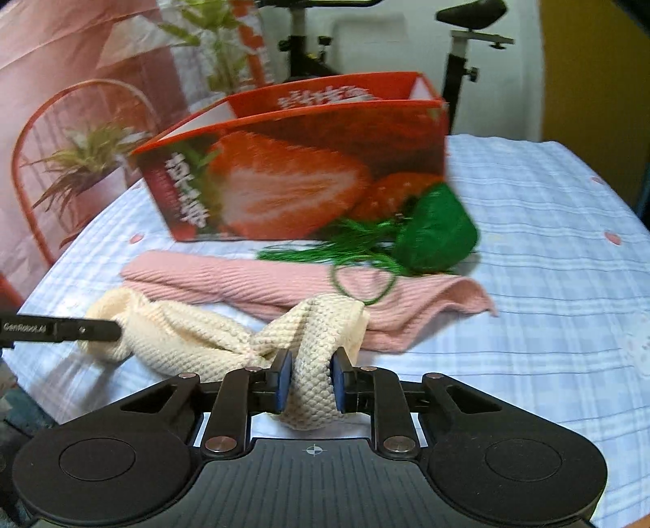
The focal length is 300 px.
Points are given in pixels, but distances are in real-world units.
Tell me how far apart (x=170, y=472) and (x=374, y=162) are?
0.229 m

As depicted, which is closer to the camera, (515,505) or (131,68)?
(515,505)

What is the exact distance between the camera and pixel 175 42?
570 millimetres

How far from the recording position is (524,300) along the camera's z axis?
0.620 ft

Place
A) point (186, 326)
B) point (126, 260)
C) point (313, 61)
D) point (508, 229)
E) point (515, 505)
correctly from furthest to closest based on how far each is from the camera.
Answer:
point (313, 61), point (126, 260), point (508, 229), point (186, 326), point (515, 505)

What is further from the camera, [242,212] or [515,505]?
[242,212]

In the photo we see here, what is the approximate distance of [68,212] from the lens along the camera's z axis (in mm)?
511

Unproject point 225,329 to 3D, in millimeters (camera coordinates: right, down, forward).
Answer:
(-52, 28, 177)

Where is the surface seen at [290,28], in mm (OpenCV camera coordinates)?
(-86, -1013, 888)

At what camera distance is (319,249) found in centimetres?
27.2

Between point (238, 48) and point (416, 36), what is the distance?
70.3cm

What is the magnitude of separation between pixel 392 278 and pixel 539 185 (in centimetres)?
28.5

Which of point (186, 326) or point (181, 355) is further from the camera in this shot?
point (186, 326)

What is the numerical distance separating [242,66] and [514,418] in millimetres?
1081

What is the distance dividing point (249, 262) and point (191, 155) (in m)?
0.119

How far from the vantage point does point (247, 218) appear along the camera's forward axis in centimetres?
29.4

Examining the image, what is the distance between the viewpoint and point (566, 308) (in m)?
0.172

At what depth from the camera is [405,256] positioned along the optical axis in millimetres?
207

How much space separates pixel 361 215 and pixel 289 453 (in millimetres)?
229

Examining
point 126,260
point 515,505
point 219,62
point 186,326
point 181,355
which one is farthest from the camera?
point 219,62

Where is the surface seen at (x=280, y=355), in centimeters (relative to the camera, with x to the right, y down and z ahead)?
(-1.3, 3.0, 12.4)

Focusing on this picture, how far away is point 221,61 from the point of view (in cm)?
72.1

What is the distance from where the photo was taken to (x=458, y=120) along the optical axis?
1030 mm
